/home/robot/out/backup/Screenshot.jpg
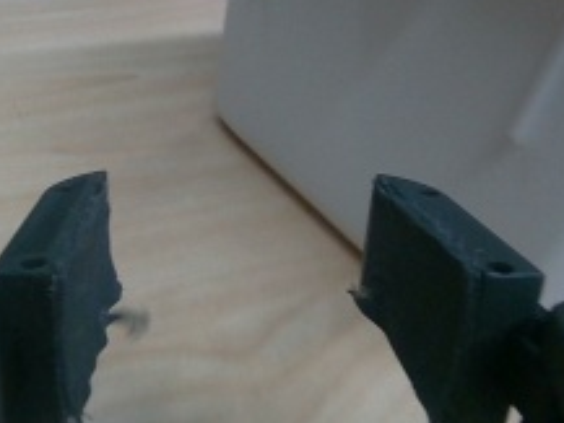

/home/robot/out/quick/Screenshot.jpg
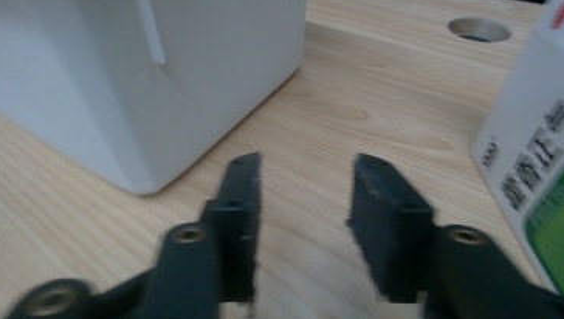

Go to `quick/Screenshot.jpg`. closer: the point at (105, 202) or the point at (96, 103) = point at (96, 103)
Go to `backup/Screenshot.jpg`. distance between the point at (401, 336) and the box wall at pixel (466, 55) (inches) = 3
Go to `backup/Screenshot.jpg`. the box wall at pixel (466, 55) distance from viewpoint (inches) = 6
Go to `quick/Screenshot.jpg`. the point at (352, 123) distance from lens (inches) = 8
